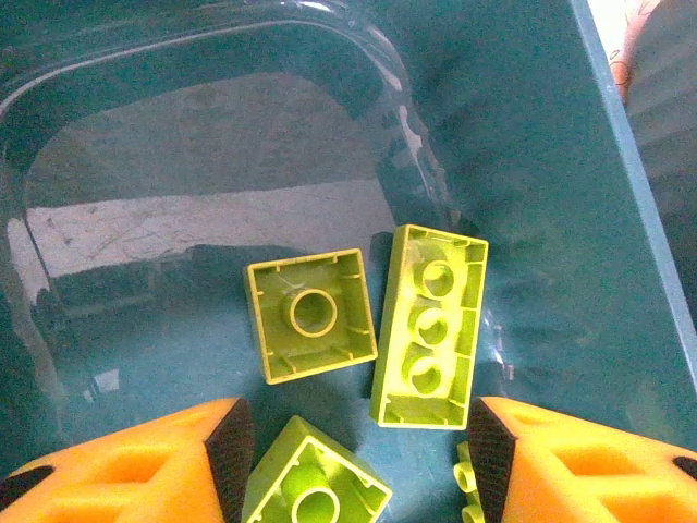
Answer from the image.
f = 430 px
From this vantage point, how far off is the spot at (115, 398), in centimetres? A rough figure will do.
12
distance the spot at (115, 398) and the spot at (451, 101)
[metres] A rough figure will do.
0.14
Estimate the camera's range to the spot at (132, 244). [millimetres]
121
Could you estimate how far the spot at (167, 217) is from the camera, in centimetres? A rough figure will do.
13
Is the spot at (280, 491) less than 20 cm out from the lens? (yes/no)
Yes.
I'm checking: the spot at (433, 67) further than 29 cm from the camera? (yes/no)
No.
